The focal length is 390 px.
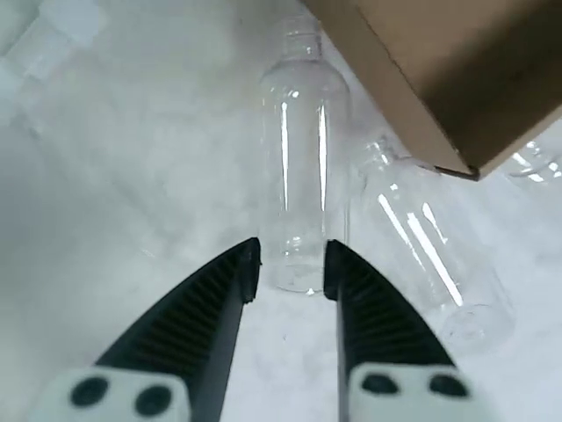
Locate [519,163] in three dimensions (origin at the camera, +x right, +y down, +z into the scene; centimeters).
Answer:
(13.3, -2.7, 23.0)

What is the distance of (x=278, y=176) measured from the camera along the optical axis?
201 millimetres

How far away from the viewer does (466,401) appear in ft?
0.238

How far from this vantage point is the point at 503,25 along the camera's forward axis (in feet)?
0.667

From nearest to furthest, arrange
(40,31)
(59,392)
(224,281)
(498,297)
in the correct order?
(59,392), (224,281), (40,31), (498,297)

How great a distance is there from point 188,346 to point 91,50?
15.2 cm

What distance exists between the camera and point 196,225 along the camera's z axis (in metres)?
0.199

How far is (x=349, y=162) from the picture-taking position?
0.669 ft

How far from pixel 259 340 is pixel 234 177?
0.295ft

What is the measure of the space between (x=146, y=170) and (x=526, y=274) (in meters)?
0.231

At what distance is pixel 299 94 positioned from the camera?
0.634ft

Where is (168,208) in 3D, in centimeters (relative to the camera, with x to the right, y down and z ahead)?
(-6.0, -0.1, 19.6)

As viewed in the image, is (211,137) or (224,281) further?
(211,137)

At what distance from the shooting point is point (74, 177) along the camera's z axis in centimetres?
18.8

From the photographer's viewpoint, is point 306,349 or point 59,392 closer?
point 59,392

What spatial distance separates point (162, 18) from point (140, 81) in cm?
3.0

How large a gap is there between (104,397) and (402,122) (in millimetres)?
162

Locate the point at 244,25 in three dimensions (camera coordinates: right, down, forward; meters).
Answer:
(-0.021, -0.088, 0.189)

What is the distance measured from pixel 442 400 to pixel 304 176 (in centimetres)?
14.2

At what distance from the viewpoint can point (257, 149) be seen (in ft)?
0.648

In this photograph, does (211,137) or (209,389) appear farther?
(211,137)

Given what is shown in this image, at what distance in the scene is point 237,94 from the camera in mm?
193

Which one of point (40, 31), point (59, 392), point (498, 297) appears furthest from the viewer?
point (498, 297)
